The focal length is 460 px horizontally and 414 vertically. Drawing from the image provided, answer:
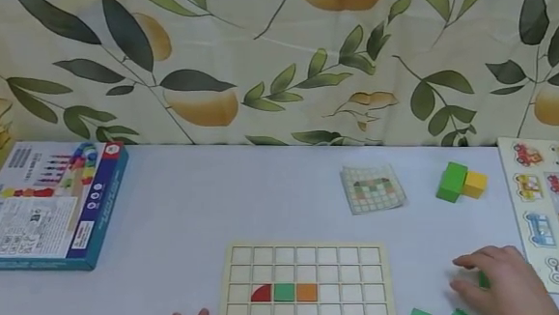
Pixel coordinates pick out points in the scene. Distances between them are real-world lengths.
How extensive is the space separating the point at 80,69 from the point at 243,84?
21.6cm

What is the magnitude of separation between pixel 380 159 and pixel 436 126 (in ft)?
0.353

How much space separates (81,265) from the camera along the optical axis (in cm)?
60.9

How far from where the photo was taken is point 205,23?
56.4 cm

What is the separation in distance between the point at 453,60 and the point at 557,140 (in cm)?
29.8

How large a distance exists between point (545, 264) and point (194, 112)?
554 millimetres

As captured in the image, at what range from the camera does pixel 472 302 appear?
0.532 meters

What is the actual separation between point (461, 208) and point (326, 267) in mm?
231

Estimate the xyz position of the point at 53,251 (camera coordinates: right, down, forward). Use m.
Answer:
(-0.294, 0.136, 0.614)

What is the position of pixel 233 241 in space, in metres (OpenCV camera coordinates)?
(-0.063, 0.130, 0.642)

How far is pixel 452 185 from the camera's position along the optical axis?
684mm

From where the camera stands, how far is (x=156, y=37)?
590mm

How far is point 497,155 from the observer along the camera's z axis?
0.748m

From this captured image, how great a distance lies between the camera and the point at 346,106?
0.684m

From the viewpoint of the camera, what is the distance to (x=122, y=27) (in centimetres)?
58.2

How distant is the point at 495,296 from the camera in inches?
19.21

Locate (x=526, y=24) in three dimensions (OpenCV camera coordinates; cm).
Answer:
(29.5, -17.6, 54.6)
